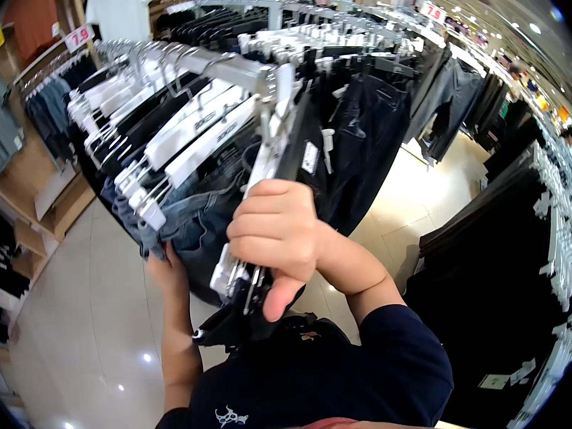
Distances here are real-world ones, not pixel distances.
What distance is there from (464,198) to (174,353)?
2497 mm

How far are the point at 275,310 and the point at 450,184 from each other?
2.407m

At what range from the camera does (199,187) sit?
0.320 meters

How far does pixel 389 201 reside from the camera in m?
1.668

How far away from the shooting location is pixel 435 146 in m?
1.542

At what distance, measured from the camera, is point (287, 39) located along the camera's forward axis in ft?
1.421

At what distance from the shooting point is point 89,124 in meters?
0.275

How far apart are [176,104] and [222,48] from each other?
0.332 metres

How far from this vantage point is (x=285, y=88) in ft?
0.521

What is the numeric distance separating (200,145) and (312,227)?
0.542ft

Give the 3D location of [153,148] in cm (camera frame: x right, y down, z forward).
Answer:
(-16.5, -8.1, 23.0)

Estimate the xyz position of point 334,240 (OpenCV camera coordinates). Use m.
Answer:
(0.056, 0.030, 0.247)

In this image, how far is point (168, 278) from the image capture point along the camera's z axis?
1.029 feet

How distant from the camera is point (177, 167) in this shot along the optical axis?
221mm

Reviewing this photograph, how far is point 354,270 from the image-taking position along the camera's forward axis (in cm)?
27.5

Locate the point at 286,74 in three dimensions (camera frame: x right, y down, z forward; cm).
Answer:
(0.2, -11.3, 15.3)
